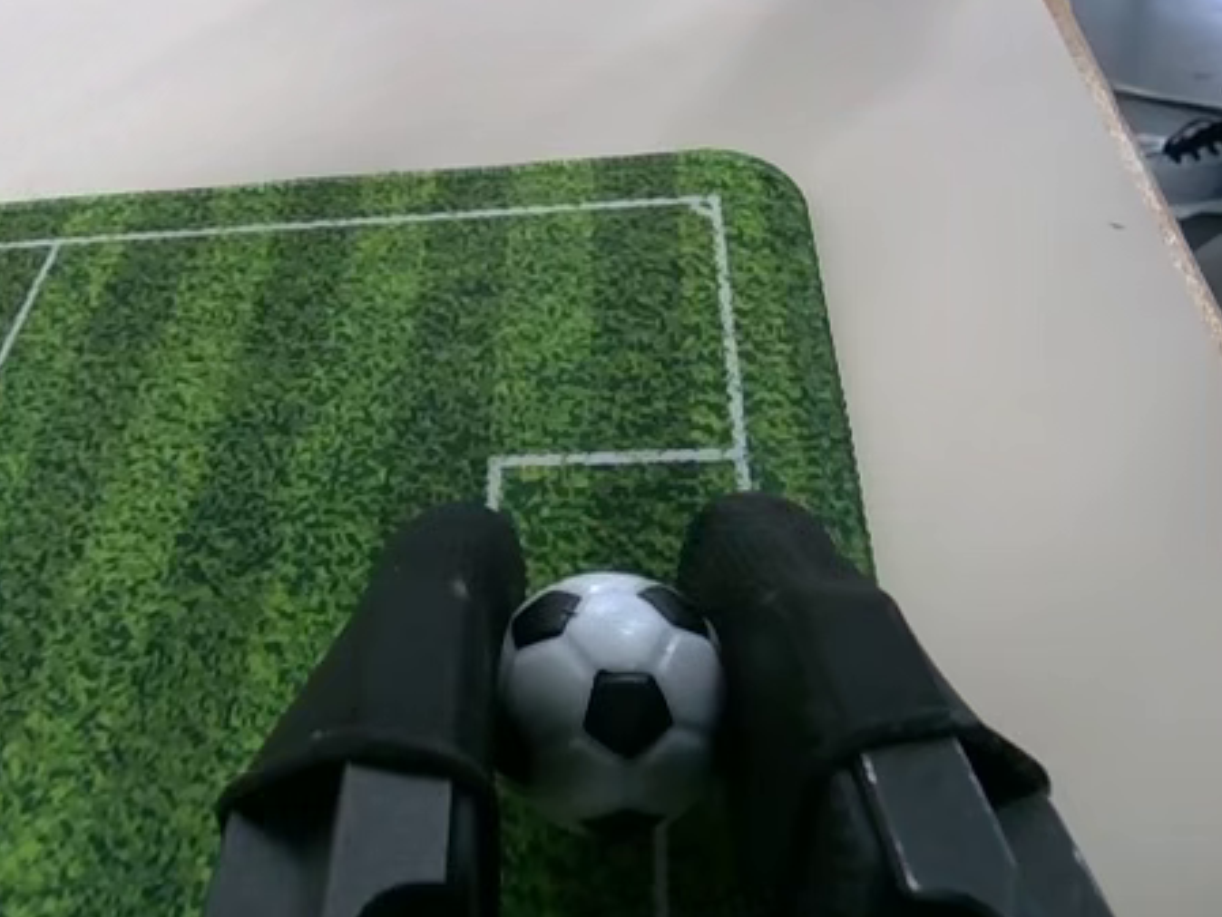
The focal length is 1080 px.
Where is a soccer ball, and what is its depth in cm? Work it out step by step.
Pixel: (608, 692)
Endpoints: (609, 575), (609, 834)
Span in pixels = 834 - 575 = 259 px
Real span ~ 2.0 cm
Distance = focal length * real span / span in pixels = 1080 * 2.0 / 259 = 8.3 cm
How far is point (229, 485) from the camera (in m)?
0.133
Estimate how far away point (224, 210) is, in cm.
17.4
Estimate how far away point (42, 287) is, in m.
0.169
